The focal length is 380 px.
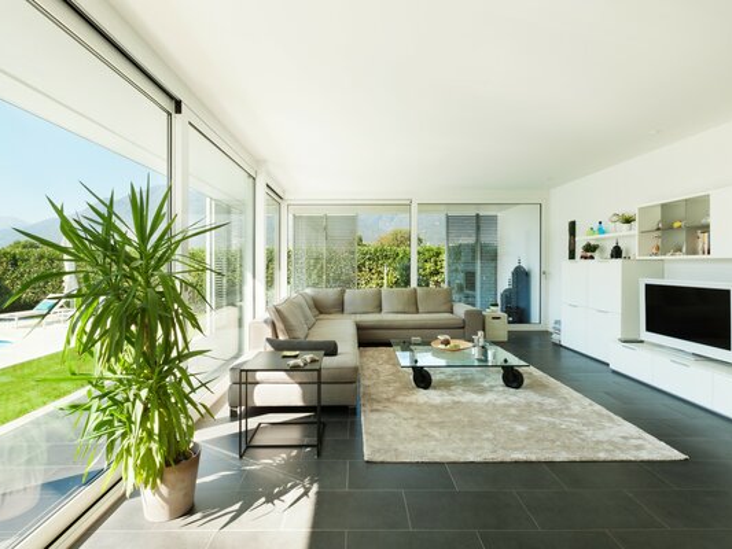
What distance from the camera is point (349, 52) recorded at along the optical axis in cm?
255

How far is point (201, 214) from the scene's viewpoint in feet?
12.4

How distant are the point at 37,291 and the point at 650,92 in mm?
4325

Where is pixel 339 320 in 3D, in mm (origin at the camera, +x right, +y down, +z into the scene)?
(-409, 718, 5963)

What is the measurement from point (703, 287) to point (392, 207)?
16.5 feet

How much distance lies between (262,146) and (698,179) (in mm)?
4905

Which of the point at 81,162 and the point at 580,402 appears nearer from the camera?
the point at 81,162

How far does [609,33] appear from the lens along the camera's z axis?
91.3 inches

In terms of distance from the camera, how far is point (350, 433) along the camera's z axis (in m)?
2.97

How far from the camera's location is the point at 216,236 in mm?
4177

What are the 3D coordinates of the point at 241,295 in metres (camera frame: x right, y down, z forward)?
(-1.65, 0.28, 5.03)

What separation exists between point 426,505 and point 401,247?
5.83 metres

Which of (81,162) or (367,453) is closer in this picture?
(81,162)

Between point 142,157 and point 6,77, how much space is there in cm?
109

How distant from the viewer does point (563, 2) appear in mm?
2041

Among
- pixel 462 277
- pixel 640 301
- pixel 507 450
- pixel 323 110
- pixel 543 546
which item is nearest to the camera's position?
pixel 543 546

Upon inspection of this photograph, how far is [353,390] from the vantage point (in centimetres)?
334

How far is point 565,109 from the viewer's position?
136 inches

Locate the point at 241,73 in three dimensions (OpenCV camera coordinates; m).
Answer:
(-0.93, -1.50, 2.85)

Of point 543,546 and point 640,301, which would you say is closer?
point 543,546

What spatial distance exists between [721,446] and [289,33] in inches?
161

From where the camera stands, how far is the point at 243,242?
200 inches

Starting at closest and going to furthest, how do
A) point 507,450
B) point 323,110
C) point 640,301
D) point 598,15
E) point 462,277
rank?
point 598,15
point 507,450
point 323,110
point 640,301
point 462,277
